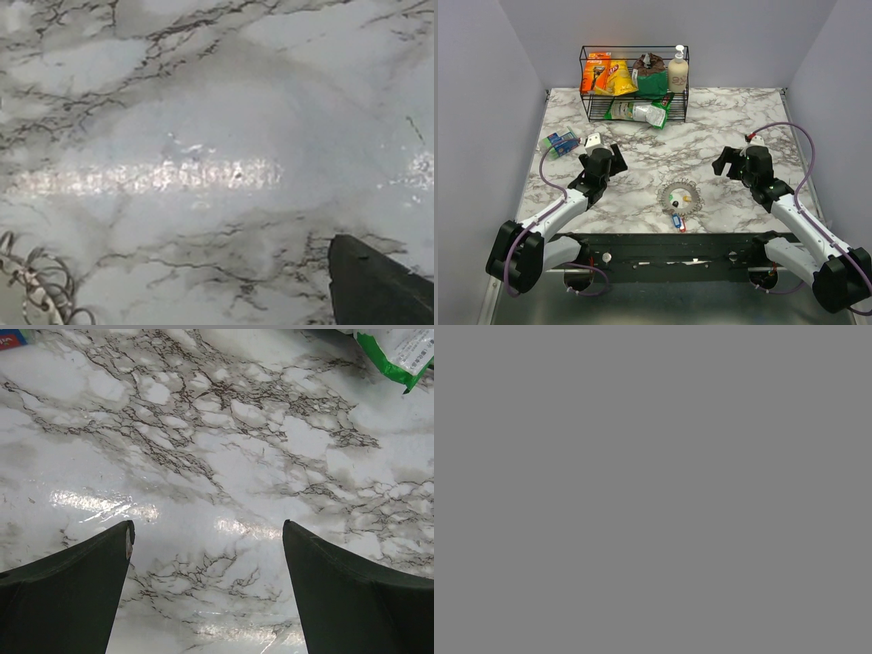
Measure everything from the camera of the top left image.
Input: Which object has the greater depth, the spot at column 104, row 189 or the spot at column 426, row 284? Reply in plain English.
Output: The spot at column 104, row 189 is deeper.
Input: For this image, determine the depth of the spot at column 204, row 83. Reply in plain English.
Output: The spot at column 204, row 83 sits about 27.8 centimeters away.
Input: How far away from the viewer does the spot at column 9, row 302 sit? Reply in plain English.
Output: Maybe 29.2 centimeters.
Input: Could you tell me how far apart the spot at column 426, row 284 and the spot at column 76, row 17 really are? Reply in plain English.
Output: Around 23.7 centimeters.
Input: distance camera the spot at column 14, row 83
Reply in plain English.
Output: The spot at column 14, row 83 sits about 30.5 centimeters away.
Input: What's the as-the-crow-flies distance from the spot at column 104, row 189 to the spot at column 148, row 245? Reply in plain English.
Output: I'd say 3.5 centimeters.
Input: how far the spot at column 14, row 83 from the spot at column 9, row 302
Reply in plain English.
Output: approx 11.1 centimeters
